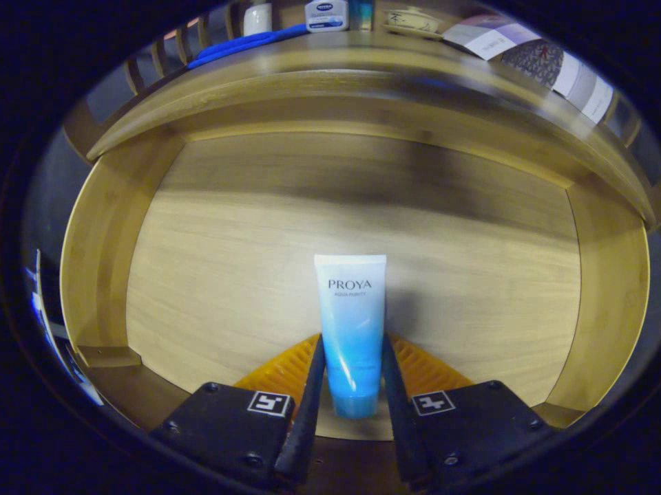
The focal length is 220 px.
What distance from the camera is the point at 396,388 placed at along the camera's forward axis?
7.4 centimetres

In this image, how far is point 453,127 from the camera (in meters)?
0.134

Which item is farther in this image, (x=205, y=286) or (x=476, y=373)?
(x=205, y=286)

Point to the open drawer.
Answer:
(110, 275)

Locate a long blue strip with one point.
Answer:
(247, 42)

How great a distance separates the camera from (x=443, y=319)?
13.0cm

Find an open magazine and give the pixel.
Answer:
(529, 58)

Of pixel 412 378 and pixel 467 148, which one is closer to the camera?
pixel 412 378

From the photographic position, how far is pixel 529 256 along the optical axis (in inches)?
5.17

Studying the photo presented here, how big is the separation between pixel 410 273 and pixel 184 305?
0.185m

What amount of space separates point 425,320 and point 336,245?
0.283 ft

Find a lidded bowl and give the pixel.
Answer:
[412, 20]

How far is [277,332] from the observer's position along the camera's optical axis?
0.468ft

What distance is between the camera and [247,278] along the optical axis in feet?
0.512

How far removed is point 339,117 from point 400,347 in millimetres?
205

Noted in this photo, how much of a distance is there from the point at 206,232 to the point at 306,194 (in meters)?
0.095

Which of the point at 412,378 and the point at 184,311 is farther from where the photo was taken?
the point at 184,311

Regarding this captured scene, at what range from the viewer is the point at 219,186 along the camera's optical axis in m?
0.184

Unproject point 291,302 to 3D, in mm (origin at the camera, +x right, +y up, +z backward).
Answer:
(-28, -43, -148)

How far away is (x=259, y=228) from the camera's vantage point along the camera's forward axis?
166 millimetres

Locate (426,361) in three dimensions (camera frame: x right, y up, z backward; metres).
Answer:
(0.049, -0.070, -0.095)

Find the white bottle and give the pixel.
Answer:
[326,15]

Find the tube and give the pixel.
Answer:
(350, 330)
